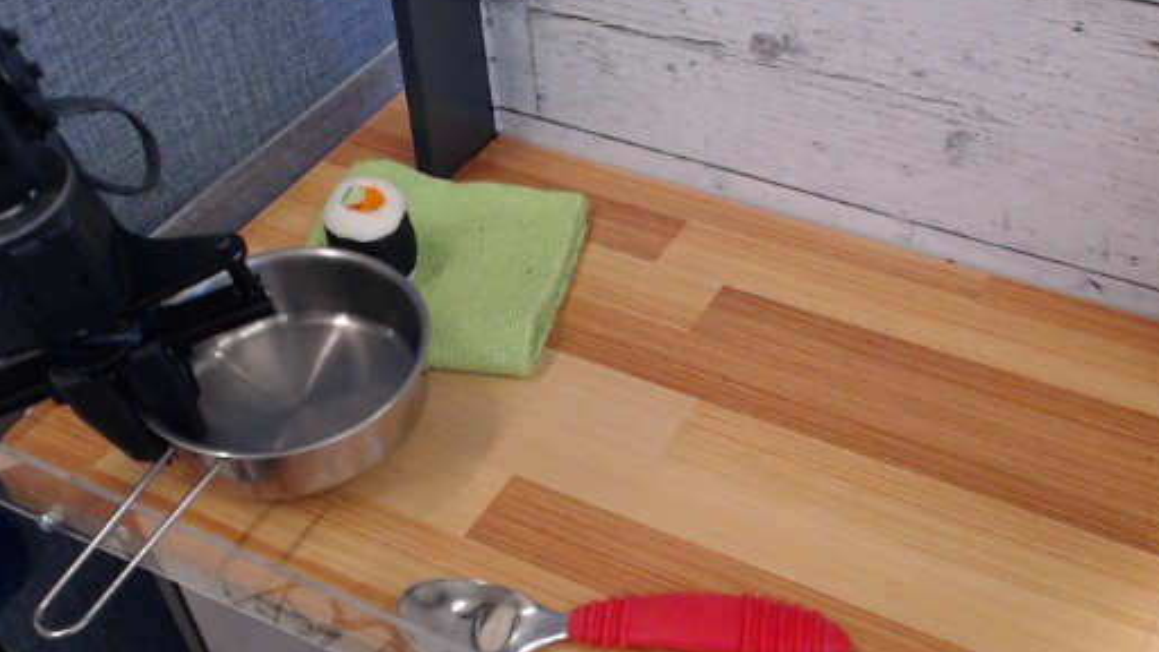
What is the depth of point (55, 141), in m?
0.406
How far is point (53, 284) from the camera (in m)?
0.398
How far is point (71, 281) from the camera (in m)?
0.399
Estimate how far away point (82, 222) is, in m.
0.399
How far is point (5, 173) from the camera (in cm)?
36.9
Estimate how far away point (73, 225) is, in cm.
38.9
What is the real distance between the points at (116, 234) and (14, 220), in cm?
5.8
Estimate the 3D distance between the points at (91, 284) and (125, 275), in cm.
2.1
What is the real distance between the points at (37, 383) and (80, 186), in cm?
6.4
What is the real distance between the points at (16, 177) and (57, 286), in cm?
3.8
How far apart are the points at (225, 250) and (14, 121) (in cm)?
7.0
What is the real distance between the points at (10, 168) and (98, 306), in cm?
5.3
